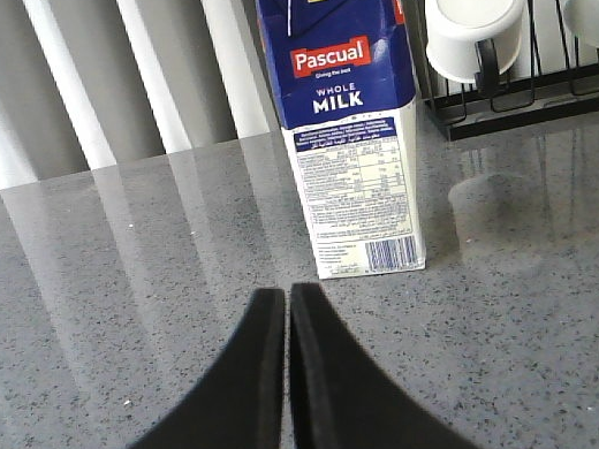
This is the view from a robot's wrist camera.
- Pixel x=54, y=190 or pixel x=515, y=395, farther from camera? Answer in a sentence.
- From the camera's viewpoint, the farther of pixel x=54, y=190 and pixel x=515, y=395 is pixel x=54, y=190.
- Where along the depth axis is pixel x=179, y=335, counting from the camera? Answer in a sentence.
- In this image, the depth of pixel x=179, y=335 is roughly 37.0 cm.
- Has pixel x=362, y=24 got more than 20 cm of space between it and the camera?
- yes
- Depth-wise, which is further back, pixel x=543, y=204 or pixel x=441, y=9? Answer in a sentence.
- From the camera's viewpoint, the farther of pixel x=543, y=204 and pixel x=441, y=9 is pixel x=441, y=9.
